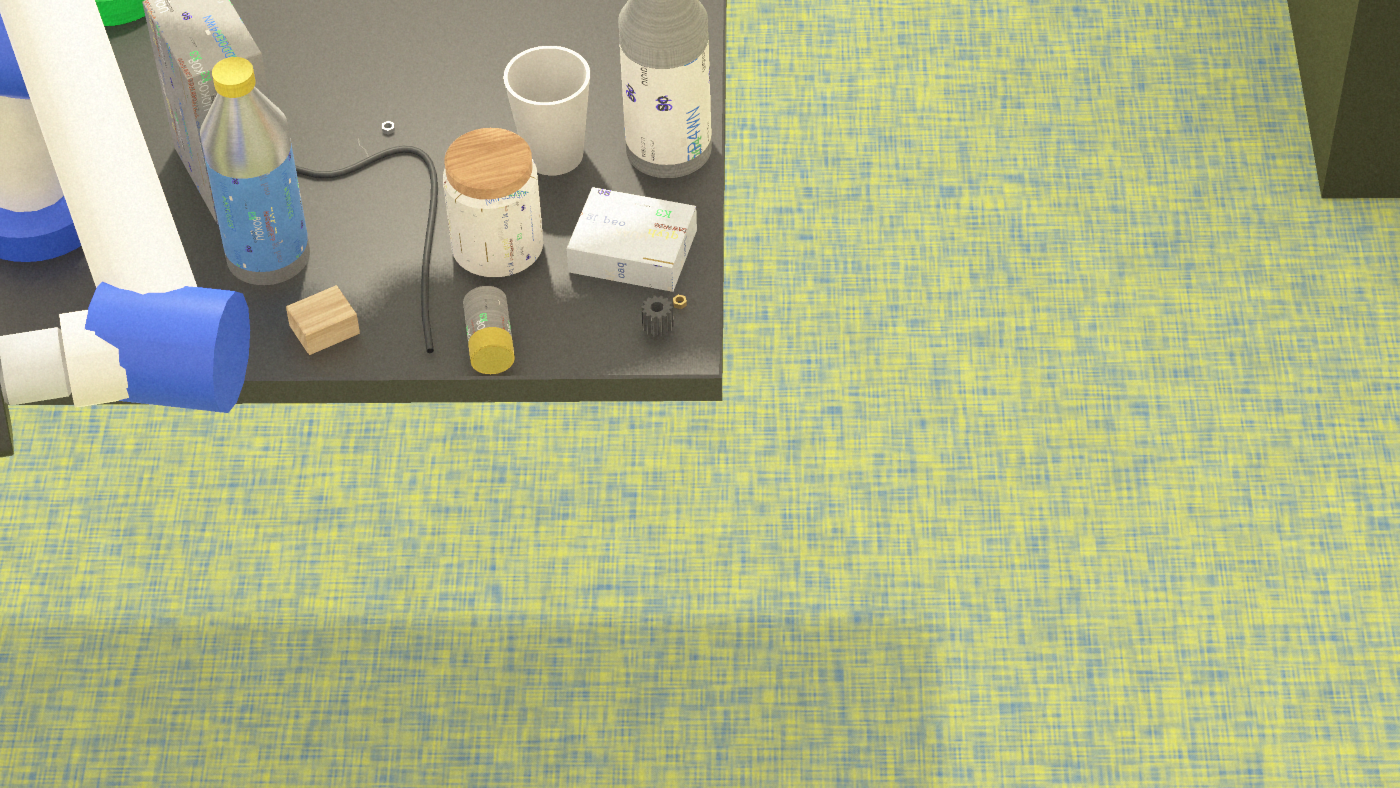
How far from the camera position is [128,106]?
2134 millimetres

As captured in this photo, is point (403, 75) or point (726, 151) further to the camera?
point (726, 151)

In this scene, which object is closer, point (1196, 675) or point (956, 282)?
point (1196, 675)

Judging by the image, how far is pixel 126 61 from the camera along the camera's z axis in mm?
2469

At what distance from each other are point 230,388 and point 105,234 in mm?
139

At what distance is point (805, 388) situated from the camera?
10.320 ft

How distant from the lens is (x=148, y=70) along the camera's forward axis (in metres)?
2.461

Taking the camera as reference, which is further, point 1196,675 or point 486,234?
point 1196,675

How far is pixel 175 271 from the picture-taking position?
209.0 cm

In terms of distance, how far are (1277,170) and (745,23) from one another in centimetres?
64.9

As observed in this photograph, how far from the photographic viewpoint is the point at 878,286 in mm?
3239

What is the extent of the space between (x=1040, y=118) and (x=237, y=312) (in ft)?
4.964

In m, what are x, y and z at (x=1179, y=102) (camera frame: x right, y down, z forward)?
(0.551, -0.335, 3.416)

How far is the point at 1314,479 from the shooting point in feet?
9.999

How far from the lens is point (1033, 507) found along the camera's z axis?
9.950ft

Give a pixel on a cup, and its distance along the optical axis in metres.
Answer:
(550,105), 2.298 metres

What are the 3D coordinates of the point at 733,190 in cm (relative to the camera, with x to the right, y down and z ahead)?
(3.8, -22.8, 334.1)

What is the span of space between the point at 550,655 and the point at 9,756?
1.736 ft
